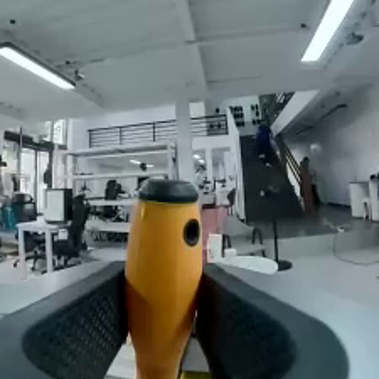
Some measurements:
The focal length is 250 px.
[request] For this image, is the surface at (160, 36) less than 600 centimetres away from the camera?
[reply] yes
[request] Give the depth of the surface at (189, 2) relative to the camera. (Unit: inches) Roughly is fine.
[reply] The surface at (189, 2) sits about 78 inches away.
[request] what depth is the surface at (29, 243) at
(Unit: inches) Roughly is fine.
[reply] That's 145 inches.
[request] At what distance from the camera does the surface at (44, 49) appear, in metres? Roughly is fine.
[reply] Depth: 2.48 metres.
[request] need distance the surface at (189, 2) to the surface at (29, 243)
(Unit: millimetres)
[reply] It's about 4054 millimetres.
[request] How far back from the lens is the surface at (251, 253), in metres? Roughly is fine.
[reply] About 3.09 metres.
